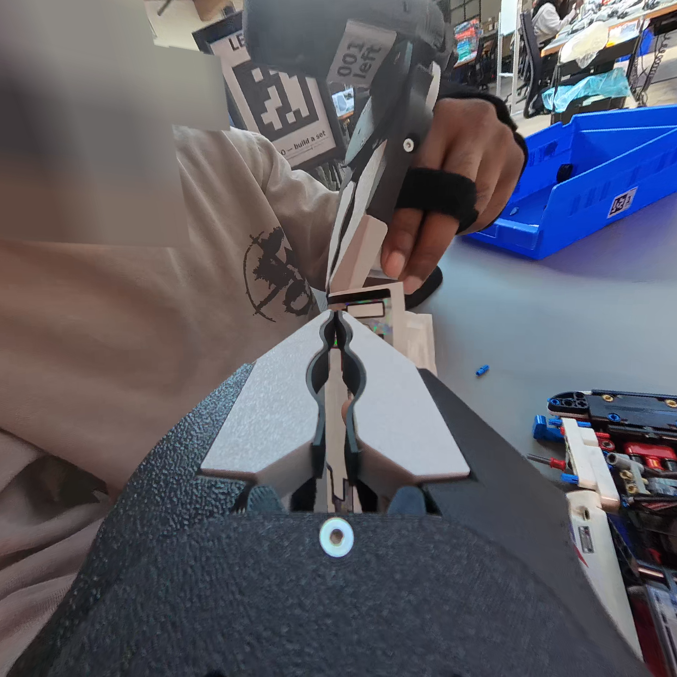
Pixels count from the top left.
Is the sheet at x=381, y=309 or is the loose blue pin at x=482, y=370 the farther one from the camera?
The loose blue pin is the more distant one.
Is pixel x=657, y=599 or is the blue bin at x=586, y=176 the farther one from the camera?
The blue bin at x=586, y=176 is the more distant one.
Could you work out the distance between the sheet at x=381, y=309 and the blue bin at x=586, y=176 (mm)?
My estimate is 372 mm.
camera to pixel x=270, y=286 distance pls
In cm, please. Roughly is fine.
Estimated at 39 cm.
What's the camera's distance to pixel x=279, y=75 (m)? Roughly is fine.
I'd say 0.65 m.
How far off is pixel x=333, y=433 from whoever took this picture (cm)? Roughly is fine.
Looks like 15 cm.
